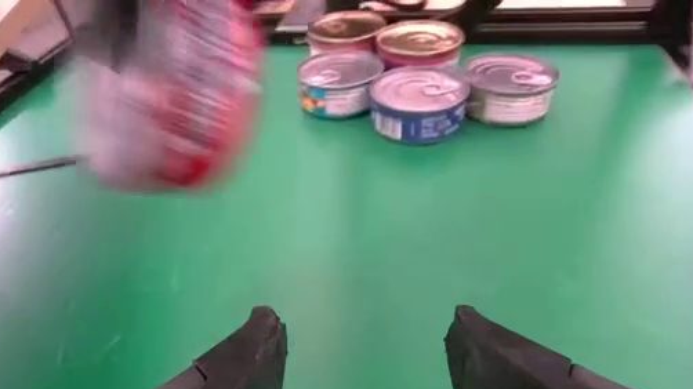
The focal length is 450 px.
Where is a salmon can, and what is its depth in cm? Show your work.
Position in the image: (344, 29)
Edges: (306, 34), (379, 29)
Apparent span = √((379 - 306)² + (34 - 29)²) = 73 px
Physical span ≈ 7.8 cm
Distance = focal length · physical span / apparent span = 450 · 7.8 / 73 = 48.1 cm
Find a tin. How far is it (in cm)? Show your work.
Position in the image: (338, 73)
Edges: (300, 84), (369, 84)
Apparent span = 369 - 300 = 69 px
Physical span ≈ 6.5 cm
Distance = focal length · physical span / apparent span = 450 · 6.5 / 69 = 42.4 cm
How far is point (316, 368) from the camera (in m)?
0.247
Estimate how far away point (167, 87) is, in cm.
13.1
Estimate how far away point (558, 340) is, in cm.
24.8
